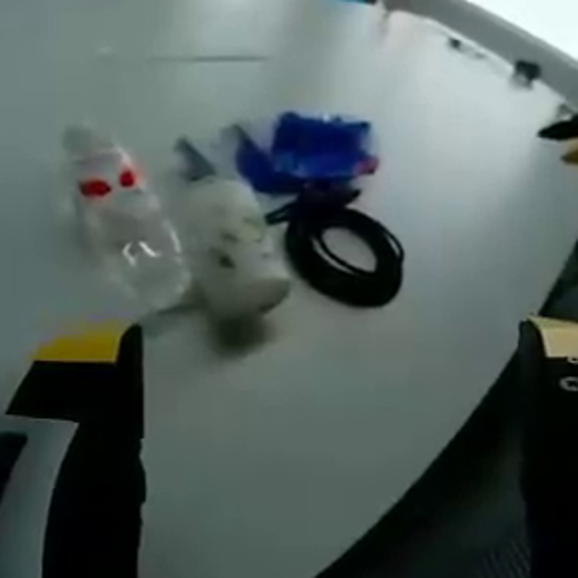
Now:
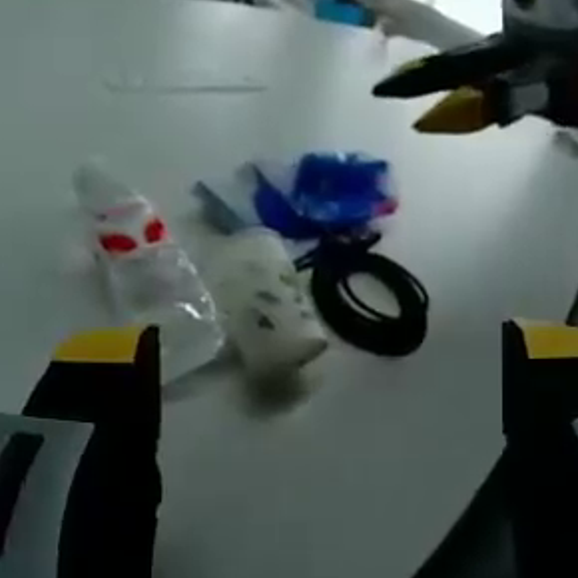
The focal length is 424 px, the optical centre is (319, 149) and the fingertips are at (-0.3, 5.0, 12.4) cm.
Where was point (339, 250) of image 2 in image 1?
[317, 205]
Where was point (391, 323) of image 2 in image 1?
[366, 277]
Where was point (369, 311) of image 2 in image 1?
[344, 265]
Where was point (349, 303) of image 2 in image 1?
[323, 257]
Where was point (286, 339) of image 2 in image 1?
[248, 281]
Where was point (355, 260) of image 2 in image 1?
[332, 215]
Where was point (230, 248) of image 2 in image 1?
[196, 191]
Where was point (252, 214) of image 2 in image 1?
[232, 170]
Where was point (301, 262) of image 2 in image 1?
[276, 215]
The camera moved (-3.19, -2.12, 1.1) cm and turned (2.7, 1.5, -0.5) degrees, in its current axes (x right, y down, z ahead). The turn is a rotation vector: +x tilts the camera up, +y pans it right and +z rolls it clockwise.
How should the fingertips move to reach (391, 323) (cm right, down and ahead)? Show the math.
Same point in image 1: (366, 277)
Lens distortion: too large to triangulate
Depth by eye ≈ 31.7 cm
Right of the camera ≈ 5.8 cm
Down from the camera ≈ 14.0 cm
Offset = (right, down, depth) - fingertips = (5.8, 14.0, 31.7) - (-0.3, 5.0, 12.4) = (6.1, 9.0, 19.3) cm
Between the fingers? no
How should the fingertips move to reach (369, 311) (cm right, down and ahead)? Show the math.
Same point in image 1: (344, 265)
Lens distortion: too large to triangulate
Depth by eye ≈ 32.3 cm
Right of the camera ≈ 4.1 cm
Down from the camera ≈ 13.1 cm
Offset = (right, down, depth) - fingertips = (4.1, 13.1, 32.3) - (-0.3, 5.0, 12.4) = (4.4, 8.1, 19.9) cm
Between the fingers? no
